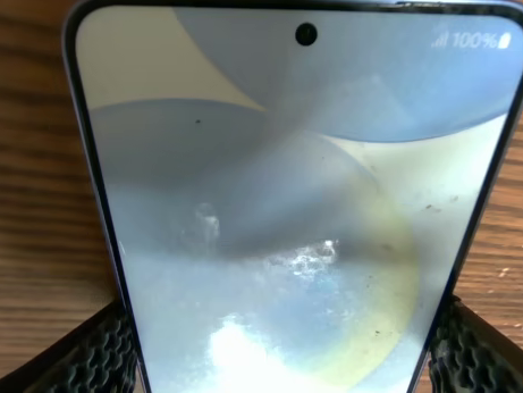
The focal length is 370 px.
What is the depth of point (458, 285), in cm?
10.8
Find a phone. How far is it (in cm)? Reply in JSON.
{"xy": [298, 118], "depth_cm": 6.4}
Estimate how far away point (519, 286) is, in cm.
11.2
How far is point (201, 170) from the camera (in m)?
0.068
